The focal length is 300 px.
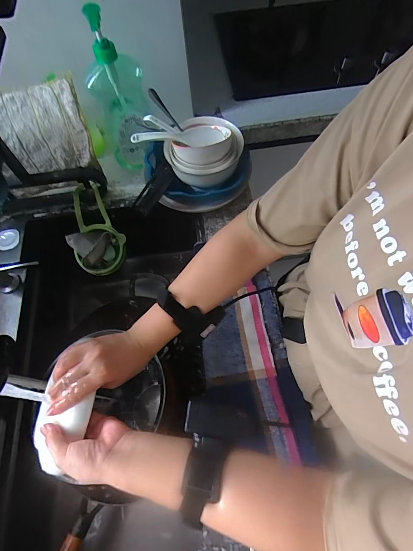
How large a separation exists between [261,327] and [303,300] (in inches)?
4.12

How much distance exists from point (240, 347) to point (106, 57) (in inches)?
20.62

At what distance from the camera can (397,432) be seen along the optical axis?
205mm

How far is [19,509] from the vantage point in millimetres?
507

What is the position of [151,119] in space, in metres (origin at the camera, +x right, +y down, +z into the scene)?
(-0.099, -0.285, 0.553)

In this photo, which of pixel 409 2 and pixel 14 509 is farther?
pixel 409 2

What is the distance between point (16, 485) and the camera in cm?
51.6

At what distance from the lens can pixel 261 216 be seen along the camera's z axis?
31.5cm

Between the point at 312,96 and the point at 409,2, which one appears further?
the point at 409,2

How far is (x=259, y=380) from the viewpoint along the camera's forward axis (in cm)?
46.5

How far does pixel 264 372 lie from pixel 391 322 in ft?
0.929

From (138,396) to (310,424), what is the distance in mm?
358

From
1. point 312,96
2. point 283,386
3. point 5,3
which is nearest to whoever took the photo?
point 5,3

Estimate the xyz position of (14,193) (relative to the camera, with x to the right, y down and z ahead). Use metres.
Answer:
(-0.403, -0.172, 0.643)

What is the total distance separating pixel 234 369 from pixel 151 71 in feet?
2.555

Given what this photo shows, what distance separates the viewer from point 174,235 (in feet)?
2.496

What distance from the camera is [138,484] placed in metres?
0.287

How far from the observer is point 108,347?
0.371 metres

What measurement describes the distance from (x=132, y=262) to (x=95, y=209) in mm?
186

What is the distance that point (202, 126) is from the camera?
0.589 metres

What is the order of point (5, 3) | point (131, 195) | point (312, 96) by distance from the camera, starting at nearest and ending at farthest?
point (5, 3) → point (131, 195) → point (312, 96)

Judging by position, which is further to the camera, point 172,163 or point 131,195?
point 131,195

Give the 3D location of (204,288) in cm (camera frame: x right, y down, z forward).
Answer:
(-0.1, 1.7, 37.2)
